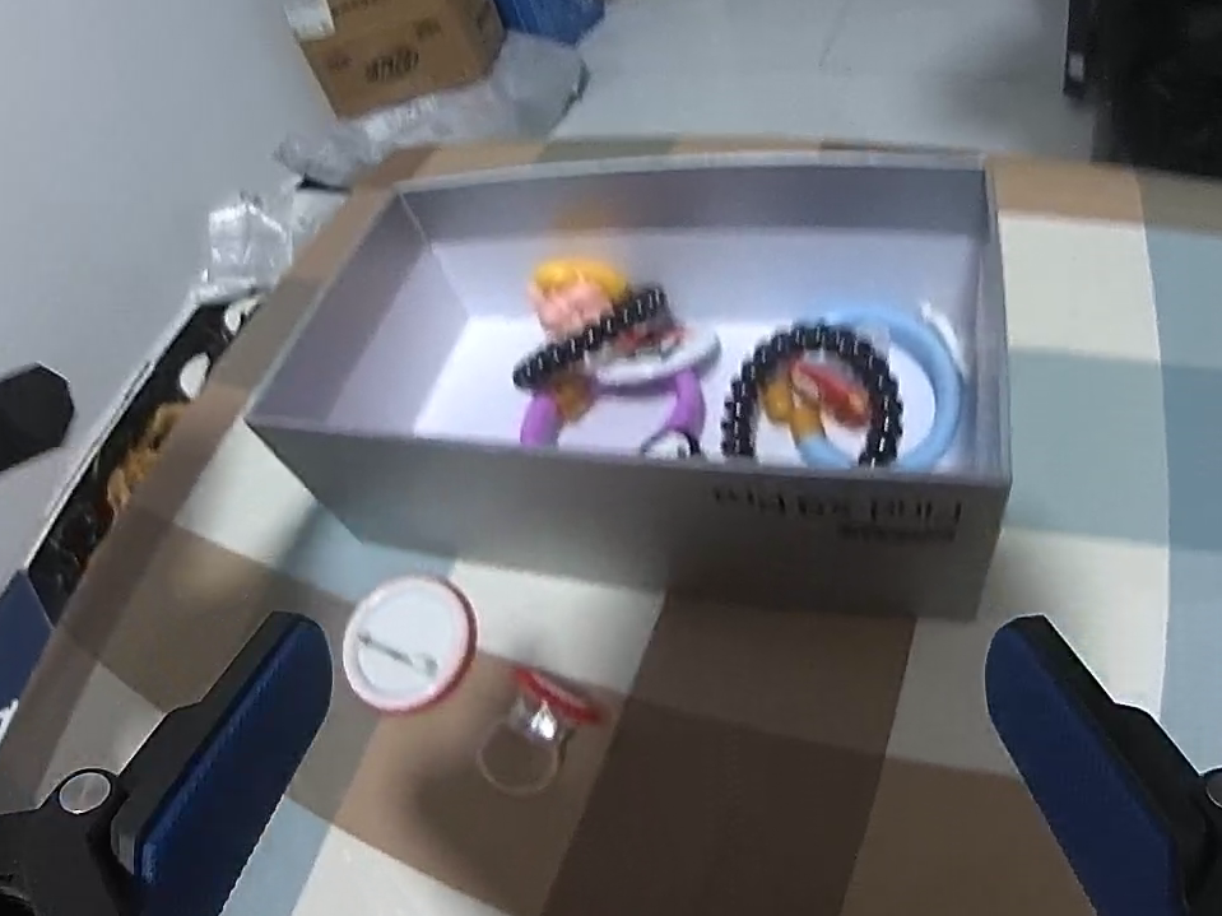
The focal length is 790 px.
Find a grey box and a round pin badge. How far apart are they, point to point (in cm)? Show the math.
Grey box: pixel (389, 403), depth ≈ 24.1 cm
Round pin badge: pixel (410, 638), depth ≈ 20.4 cm
Offset across the image ≈ 6.8 cm
Depth offset = 24.1 − 20.4 = 3.7 cm
Straight-line distance = √(offset across the image² + depth offset²) = √(6.8² + 3.7²) = 7.7 cm
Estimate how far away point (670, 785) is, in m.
0.166
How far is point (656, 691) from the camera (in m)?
0.183
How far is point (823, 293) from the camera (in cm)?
23.0
